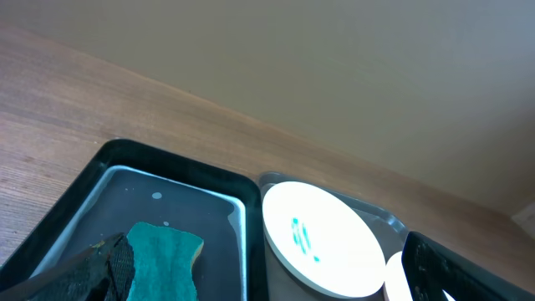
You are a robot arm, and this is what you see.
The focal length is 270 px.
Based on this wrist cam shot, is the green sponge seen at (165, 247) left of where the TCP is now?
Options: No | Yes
Yes
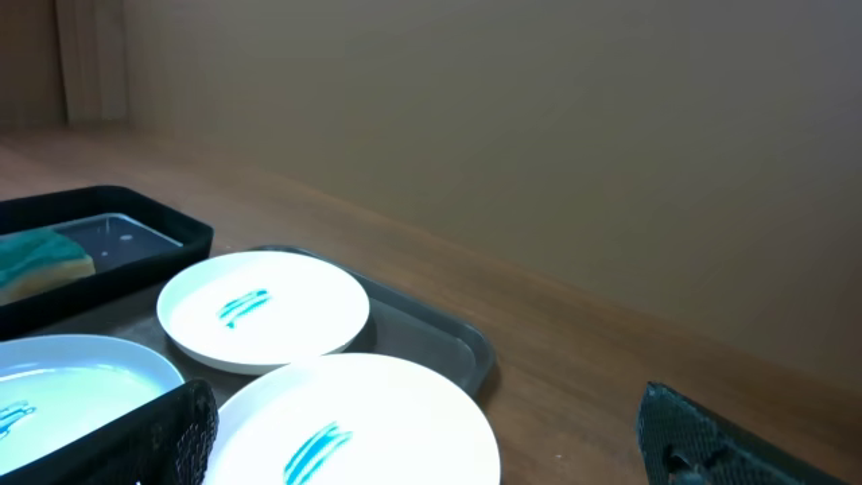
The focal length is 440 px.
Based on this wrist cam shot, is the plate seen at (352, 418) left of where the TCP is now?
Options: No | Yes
Yes
